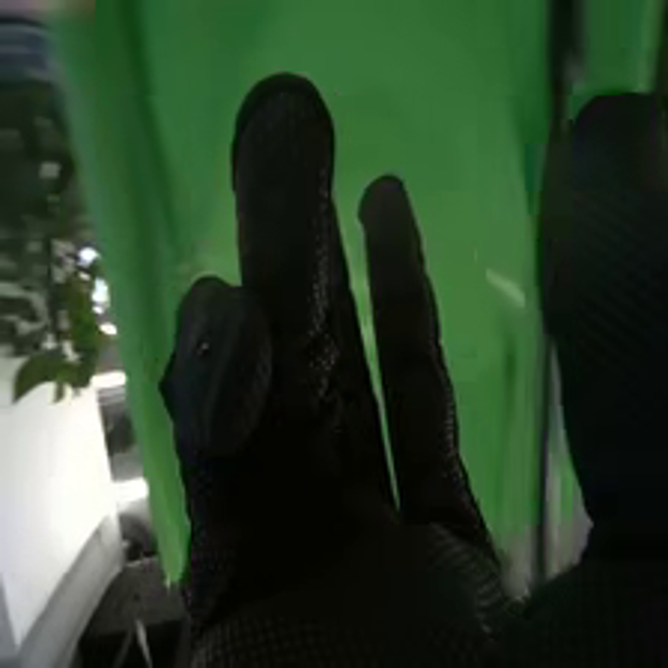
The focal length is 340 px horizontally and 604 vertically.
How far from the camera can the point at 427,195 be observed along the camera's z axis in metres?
1.163

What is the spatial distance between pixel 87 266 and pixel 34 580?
1.303m

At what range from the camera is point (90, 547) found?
2.784 meters

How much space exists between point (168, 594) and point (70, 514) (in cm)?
84.4

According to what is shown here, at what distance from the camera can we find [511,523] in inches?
52.06

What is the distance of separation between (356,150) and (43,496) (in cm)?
279.4

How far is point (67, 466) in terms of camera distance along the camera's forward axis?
8.701 feet

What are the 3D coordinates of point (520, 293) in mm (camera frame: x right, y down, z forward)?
(669, -78, 1224)

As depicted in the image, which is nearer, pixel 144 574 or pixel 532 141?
pixel 532 141

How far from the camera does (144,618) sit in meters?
2.720

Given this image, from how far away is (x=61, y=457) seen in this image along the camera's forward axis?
8.562 ft

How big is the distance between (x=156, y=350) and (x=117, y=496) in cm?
233.3

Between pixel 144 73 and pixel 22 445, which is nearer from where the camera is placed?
pixel 144 73

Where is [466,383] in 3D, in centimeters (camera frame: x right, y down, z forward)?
(49.5, 11.1, 128.5)

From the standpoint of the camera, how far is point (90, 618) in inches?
104.76

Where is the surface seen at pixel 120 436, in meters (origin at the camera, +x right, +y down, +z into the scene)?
(-1.951, 0.535, 3.014)

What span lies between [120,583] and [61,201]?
182.8cm

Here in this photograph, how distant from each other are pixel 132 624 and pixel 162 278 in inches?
86.23

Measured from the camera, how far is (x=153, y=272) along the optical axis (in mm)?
1271

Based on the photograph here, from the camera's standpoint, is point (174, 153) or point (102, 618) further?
point (102, 618)

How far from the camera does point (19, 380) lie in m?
2.311
